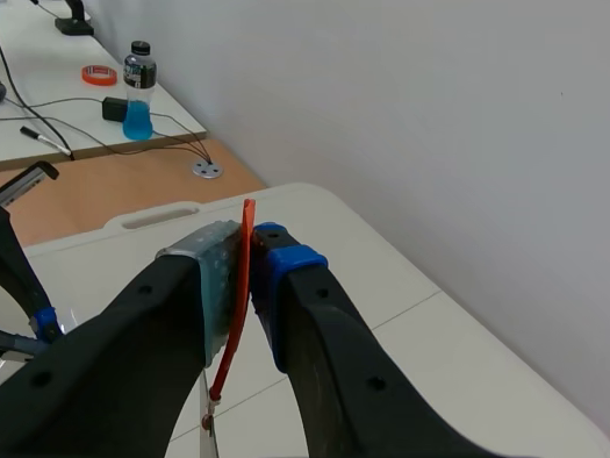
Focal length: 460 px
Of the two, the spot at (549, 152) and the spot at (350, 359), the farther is the spot at (549, 152).
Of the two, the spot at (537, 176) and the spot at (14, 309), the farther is the spot at (537, 176).
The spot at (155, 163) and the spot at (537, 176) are 776 mm apart.
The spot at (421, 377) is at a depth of 506 mm.
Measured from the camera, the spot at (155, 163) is 1026 mm away.
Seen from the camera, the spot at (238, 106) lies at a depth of 1057 mm.
